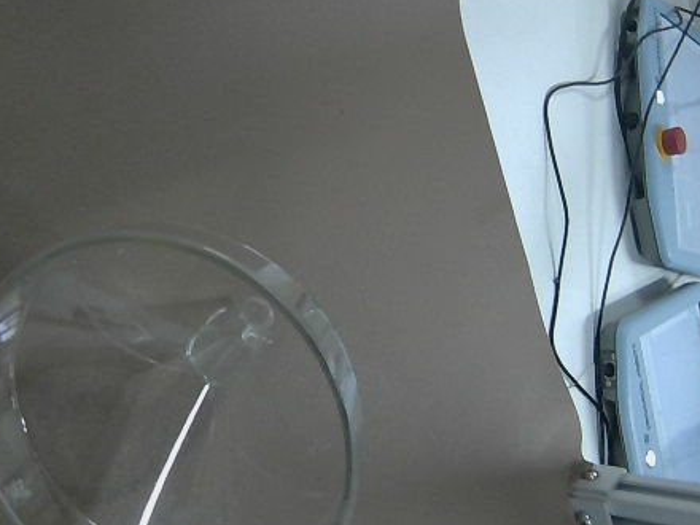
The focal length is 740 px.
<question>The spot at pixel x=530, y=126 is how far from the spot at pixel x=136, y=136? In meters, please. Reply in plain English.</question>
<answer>Straight line: 0.423 metres.</answer>
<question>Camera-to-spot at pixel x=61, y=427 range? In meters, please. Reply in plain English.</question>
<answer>0.232 metres or so.</answer>
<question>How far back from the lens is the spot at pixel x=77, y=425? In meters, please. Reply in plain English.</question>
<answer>Somewhere near 0.235 metres.</answer>
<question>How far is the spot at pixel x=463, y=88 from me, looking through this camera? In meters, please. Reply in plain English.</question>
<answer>Around 0.401 metres.</answer>
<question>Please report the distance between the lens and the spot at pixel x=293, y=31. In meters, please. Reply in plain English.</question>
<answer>Its depth is about 0.316 metres.</answer>
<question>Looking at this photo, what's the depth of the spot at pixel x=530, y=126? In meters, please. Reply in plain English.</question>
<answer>Depth: 0.611 metres.</answer>
